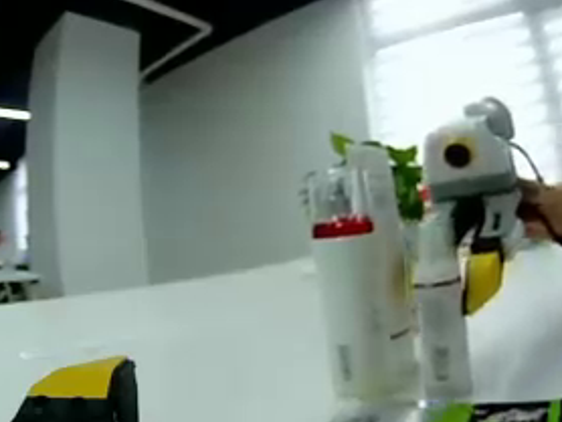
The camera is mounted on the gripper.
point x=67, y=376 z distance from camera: 0.3 feet
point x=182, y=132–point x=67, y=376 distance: 12.8 feet
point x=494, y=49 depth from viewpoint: 7.3 feet
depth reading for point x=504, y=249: 0.9 feet
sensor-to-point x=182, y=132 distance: 12.5 feet
